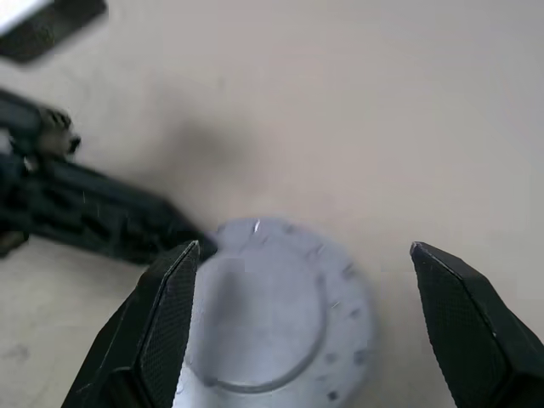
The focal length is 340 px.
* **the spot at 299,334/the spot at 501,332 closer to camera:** the spot at 501,332
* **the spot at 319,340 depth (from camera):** 127 mm
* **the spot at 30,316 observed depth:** 145 mm
